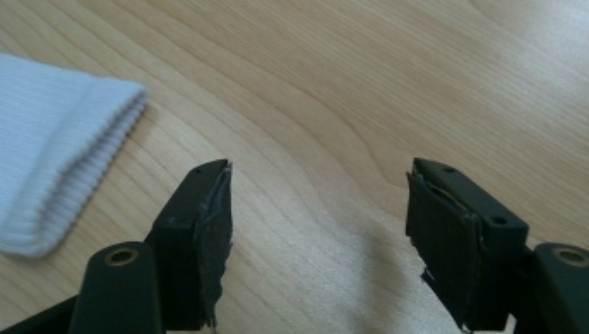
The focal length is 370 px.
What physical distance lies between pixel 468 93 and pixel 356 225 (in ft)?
0.26

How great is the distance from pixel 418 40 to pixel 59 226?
0.533 feet

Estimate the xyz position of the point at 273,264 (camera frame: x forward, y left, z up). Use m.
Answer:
(0.121, 0.007, -0.032)

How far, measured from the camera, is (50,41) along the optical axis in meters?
0.16

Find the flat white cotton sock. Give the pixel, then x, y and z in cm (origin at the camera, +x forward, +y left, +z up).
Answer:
[21,158], at (12.8, 9.6, 0.3)

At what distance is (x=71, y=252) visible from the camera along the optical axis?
121mm

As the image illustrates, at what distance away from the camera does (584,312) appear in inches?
2.10

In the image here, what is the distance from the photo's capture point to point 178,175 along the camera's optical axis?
0.14 meters

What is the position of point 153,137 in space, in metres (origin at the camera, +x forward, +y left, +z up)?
(0.142, 0.054, 0.011)

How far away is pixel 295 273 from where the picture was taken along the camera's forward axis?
0.394 ft

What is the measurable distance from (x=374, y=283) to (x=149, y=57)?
0.13 m

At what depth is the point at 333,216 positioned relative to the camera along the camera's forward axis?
13.0 centimetres

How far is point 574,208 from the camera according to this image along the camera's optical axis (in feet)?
0.44

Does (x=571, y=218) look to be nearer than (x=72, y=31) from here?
Yes

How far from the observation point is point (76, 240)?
0.402ft

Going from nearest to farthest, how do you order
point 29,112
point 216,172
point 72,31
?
point 216,172 < point 29,112 < point 72,31

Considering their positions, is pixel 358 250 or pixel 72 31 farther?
pixel 72 31

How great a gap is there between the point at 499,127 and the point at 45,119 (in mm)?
175
